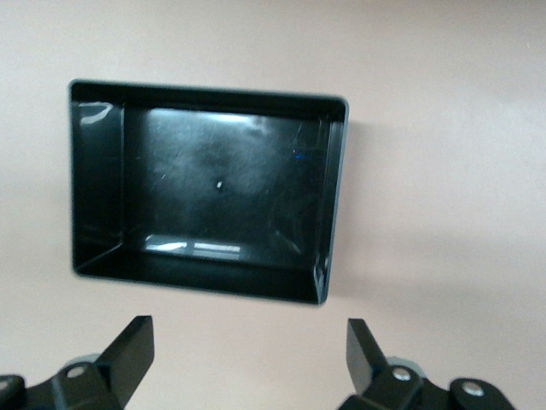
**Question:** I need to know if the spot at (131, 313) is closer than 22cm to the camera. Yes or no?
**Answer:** no

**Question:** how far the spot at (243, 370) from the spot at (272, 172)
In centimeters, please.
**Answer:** 32.1cm

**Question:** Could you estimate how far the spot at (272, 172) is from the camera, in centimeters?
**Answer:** 46.3cm

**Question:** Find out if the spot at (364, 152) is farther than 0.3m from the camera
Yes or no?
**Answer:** yes

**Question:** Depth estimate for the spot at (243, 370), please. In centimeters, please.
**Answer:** 52.7cm

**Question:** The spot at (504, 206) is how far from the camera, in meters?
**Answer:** 0.452m

